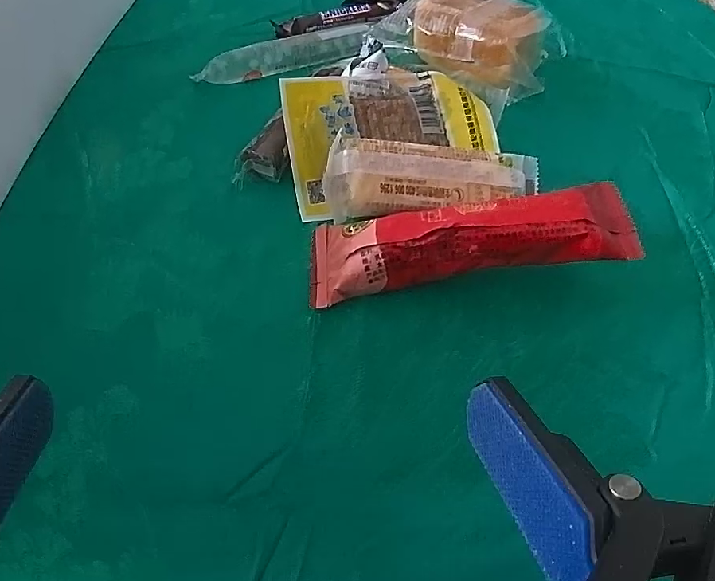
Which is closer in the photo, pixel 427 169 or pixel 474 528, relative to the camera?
pixel 474 528

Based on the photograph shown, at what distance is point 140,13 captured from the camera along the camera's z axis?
0.337m

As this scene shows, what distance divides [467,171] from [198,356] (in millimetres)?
140

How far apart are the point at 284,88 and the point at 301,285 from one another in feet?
0.316

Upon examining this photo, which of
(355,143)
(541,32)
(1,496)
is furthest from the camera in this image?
(541,32)

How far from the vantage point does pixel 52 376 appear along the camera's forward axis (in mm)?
160

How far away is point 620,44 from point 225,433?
46.0 cm

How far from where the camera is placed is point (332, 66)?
28.5cm

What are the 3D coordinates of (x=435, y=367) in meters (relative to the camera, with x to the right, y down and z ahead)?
(0.030, 0.029, 0.182)

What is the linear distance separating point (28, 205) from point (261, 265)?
130mm

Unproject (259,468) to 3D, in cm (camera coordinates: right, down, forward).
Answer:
(-3.0, 6.0, 15.4)

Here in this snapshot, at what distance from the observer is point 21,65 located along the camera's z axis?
0.664 ft

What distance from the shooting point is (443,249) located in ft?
0.598

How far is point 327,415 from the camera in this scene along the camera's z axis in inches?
6.59

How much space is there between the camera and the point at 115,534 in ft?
0.436

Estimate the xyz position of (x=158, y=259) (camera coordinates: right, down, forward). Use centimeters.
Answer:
(-8.5, -1.2, 19.7)

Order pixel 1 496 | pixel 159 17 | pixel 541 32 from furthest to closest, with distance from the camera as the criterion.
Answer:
1. pixel 159 17
2. pixel 541 32
3. pixel 1 496

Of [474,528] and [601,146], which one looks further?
[601,146]

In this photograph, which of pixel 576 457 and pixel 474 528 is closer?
pixel 576 457

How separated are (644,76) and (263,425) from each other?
40.4 centimetres

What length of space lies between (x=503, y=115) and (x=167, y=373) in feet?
0.770

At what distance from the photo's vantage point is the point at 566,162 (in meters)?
0.258

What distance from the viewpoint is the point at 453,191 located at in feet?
0.694
